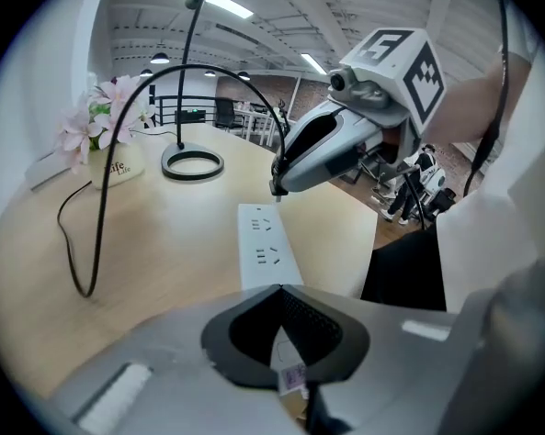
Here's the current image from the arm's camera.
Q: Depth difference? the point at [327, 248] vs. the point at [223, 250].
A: 4.3 centimeters farther.
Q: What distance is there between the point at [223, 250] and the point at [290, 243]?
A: Best guess: 9.2 centimeters.
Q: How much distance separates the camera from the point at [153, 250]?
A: I'd estimate 13.4 centimeters.
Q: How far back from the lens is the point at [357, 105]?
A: 9.2 centimeters or so.
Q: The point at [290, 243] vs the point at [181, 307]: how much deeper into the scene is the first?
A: About 9.0 centimeters further away.
